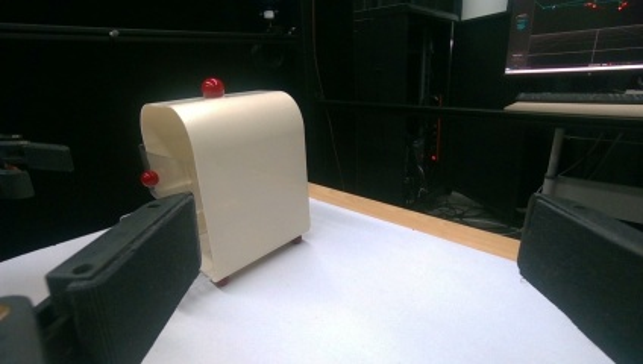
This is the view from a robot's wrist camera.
### I want to know how far the cream arched cabinet seen at (241, 175) is from the camera. (Unit: centimetres) Round it. Spell it out.
thirty-seven centimetres

### What's the camera's distance to the monitor seen at (575, 35)? (Unit: centimetres) Round it. Spell it out.
one hundred thirty centimetres

### The surface at (583, 85) is how far from the camera? (Unit: centimetres) Round it. Spell it out.
one hundred forty-three centimetres

### Between the surface at (337, 137) and the surface at (147, 285), which is at greater depth?
the surface at (337, 137)

### Quick one: the surface at (366, 208) or the surface at (492, 193), which is farther out from the camera?
the surface at (492, 193)

### Please report the distance between the lens and the surface at (513, 164). (Unit: centimetres) Round it. Spell it out.
one hundred seventy-six centimetres

